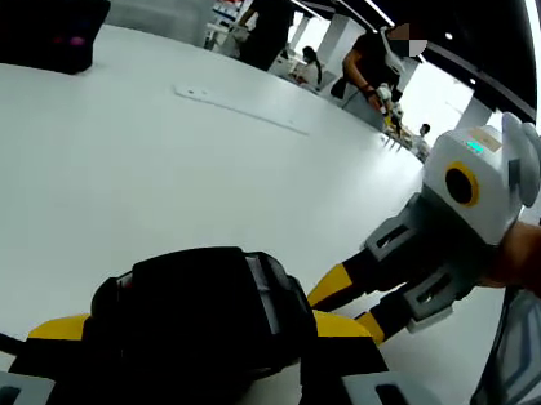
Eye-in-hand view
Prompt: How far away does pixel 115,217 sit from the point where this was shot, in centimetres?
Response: 17.9 centimetres

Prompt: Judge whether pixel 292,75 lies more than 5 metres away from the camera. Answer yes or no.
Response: no

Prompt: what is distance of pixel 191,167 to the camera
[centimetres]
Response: 27.6 centimetres

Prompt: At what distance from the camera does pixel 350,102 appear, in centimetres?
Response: 150.8 centimetres

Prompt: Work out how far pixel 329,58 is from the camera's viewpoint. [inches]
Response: 208.9 inches

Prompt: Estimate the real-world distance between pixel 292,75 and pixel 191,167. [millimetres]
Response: 3177 millimetres

